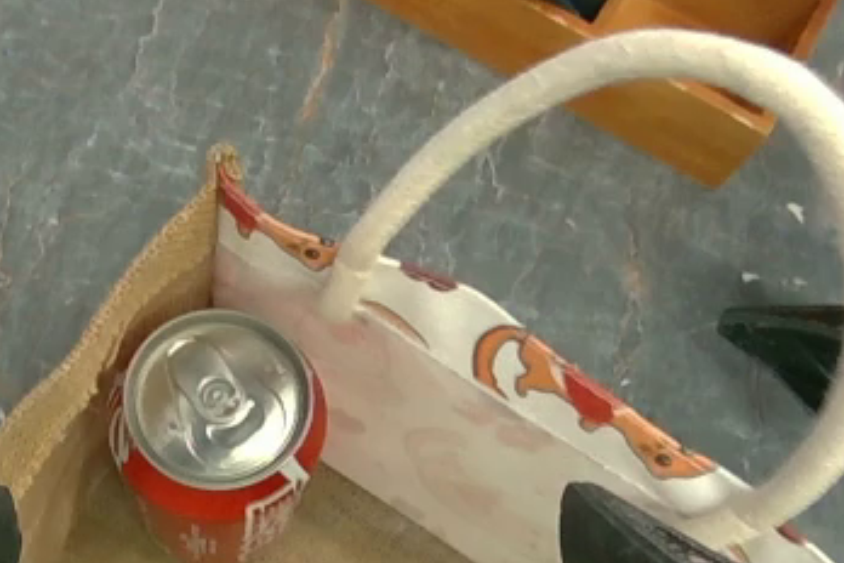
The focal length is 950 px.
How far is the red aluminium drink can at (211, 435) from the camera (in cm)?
26.9
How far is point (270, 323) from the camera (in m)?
0.282
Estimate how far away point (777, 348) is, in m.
0.361
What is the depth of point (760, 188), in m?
0.451
